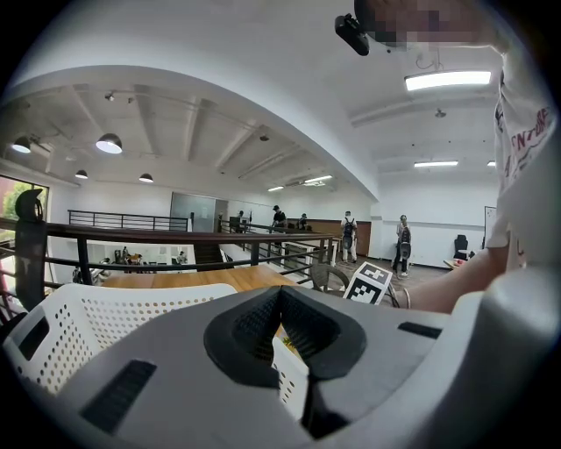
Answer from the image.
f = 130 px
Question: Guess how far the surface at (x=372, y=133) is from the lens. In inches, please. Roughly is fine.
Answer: ~103 in

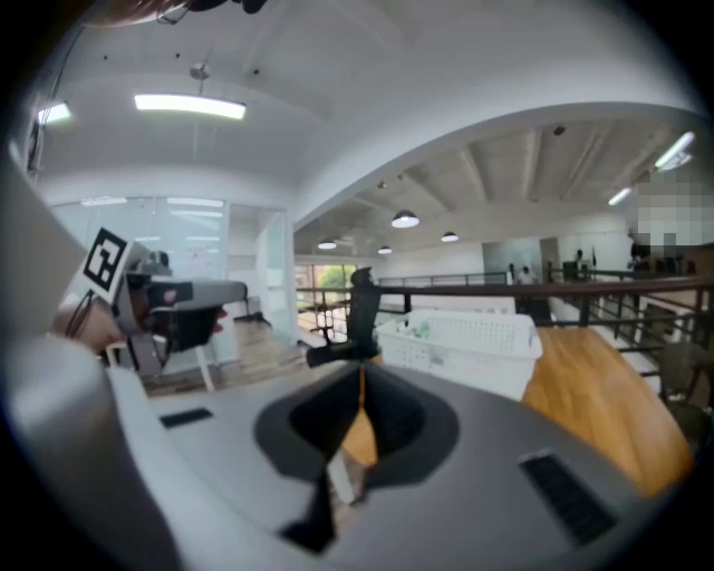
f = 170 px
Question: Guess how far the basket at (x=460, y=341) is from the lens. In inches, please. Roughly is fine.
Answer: ~19 in

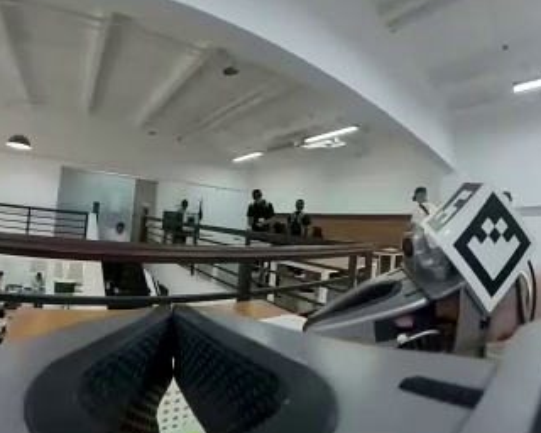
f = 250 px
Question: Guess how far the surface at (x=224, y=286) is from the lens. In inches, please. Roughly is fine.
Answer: ~153 in

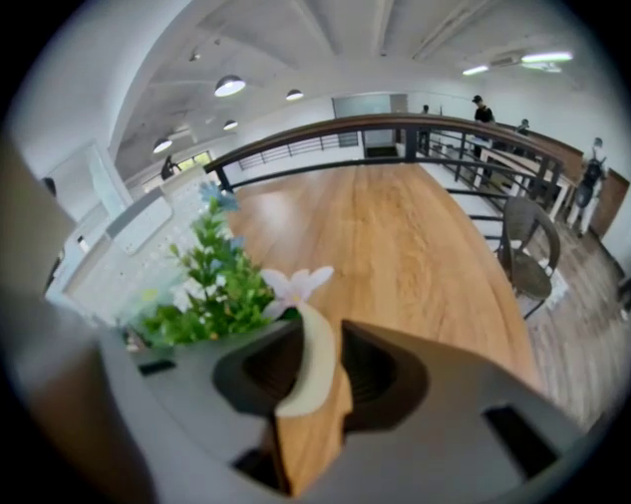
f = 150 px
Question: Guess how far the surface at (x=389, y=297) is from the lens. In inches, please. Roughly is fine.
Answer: ~8 in

